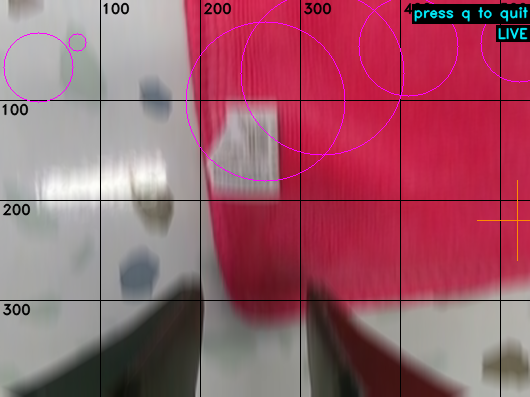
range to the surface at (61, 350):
175 mm
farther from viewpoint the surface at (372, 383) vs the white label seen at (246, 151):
the white label seen at (246, 151)
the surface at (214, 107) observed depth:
145 mm
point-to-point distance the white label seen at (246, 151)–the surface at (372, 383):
85 mm
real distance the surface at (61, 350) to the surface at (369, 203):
113 mm
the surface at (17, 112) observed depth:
150 mm
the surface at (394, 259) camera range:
164 mm
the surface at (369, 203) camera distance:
157 mm
